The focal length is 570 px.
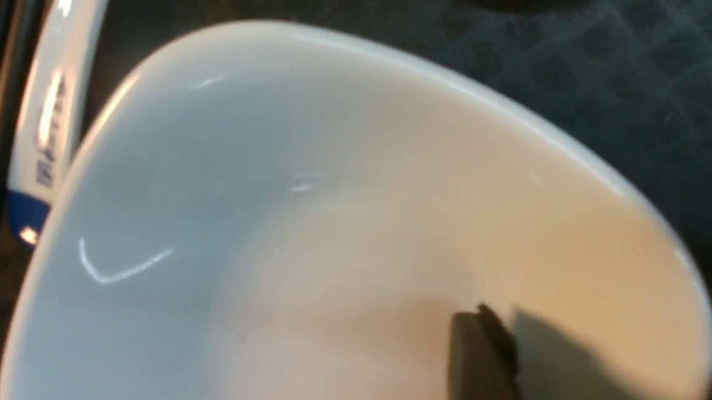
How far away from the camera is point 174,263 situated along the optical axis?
5.80 inches

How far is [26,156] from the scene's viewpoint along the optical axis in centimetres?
16.1

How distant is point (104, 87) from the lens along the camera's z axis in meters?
0.169

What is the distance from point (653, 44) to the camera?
0.139 metres

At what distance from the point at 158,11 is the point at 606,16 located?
121 millimetres

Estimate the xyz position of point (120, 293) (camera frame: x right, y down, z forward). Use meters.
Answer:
(-0.059, 0.024, 0.143)

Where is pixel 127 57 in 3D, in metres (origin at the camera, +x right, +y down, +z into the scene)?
(-0.067, -0.042, 0.167)

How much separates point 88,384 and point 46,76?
8.4 cm

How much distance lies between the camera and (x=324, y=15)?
0.511 feet

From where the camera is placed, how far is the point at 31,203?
161 millimetres

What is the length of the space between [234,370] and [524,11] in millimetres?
119

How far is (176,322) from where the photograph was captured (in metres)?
0.148

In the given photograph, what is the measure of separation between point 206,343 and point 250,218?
0.035 metres

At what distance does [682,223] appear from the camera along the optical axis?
140 millimetres

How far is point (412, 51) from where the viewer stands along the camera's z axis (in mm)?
152

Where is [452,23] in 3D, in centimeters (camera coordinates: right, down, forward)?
(2.5, -4.6, 14.9)

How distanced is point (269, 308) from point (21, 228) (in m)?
0.077
